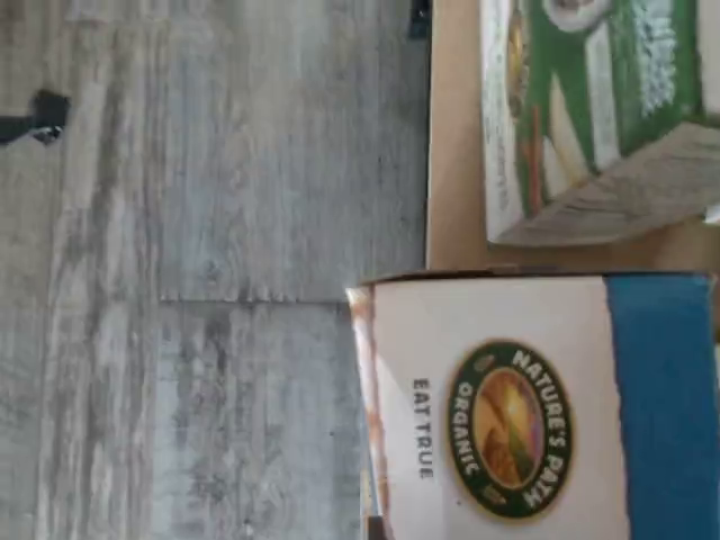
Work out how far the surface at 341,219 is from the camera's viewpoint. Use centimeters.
43.1
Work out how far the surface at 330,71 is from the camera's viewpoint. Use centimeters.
43.9
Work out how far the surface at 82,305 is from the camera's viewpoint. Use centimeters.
42.5
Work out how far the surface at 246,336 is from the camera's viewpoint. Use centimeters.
42.3
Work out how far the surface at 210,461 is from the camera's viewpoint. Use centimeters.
41.6
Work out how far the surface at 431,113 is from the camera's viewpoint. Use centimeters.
35.5
